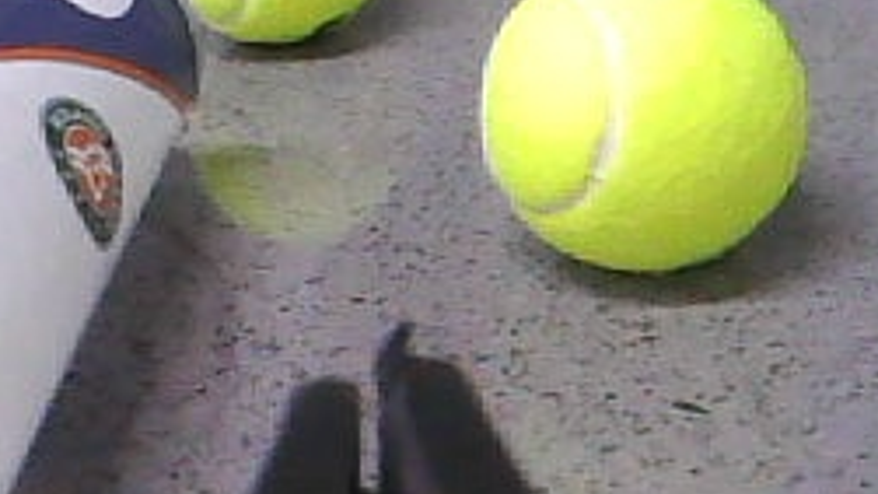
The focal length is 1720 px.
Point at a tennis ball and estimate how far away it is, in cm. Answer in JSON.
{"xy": [645, 110], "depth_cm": 33.0}
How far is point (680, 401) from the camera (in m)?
0.31
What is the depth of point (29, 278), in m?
0.28
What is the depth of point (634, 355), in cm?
33.0
